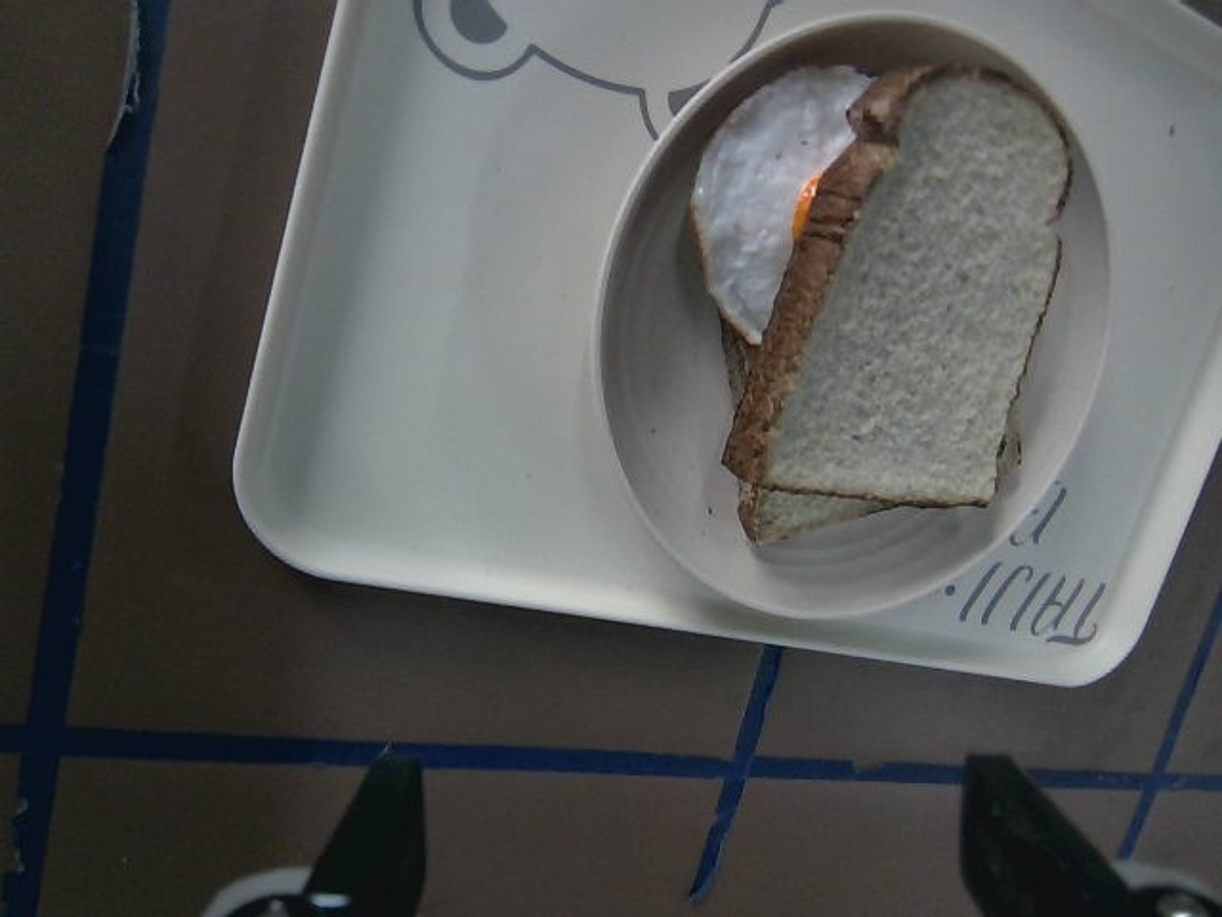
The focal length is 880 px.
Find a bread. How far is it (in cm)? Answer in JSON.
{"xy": [919, 281], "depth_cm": 26.1}
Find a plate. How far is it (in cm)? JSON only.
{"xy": [659, 363], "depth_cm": 29.0}
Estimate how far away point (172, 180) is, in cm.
25.2
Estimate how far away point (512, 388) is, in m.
0.29
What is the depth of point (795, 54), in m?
0.26
